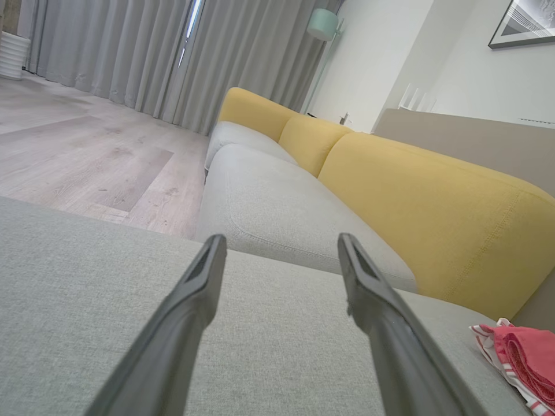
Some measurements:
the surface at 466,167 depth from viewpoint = 0.83 m.
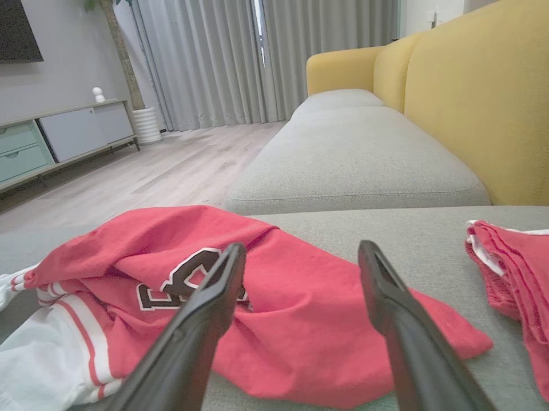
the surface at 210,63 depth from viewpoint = 3.56 m.
